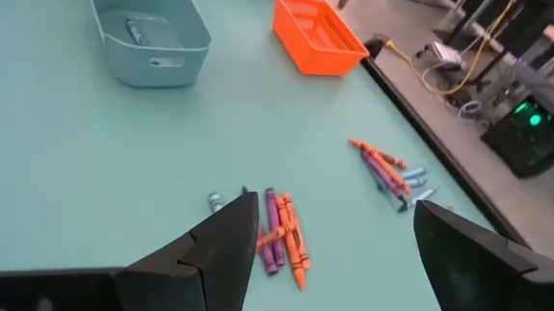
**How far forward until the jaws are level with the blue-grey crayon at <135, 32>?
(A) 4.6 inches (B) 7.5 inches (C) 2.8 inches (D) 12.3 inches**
D

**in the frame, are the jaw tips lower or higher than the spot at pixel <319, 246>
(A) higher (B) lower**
A

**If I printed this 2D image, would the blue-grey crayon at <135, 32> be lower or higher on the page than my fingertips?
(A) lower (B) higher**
B

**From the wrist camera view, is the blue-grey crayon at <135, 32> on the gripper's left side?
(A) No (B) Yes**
B

